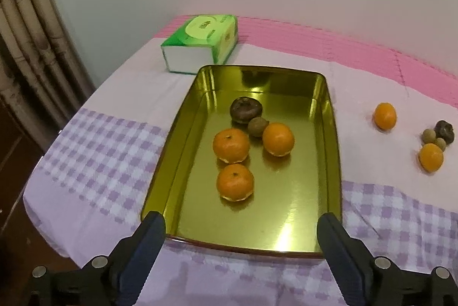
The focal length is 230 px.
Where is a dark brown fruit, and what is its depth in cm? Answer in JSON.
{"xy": [244, 109], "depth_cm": 29.5}
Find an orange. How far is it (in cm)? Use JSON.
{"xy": [235, 181], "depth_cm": 22.9}
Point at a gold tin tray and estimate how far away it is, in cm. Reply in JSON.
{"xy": [296, 188], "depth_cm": 25.3}
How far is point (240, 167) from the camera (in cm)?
24.0
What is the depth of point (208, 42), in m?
0.333
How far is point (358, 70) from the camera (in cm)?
38.0
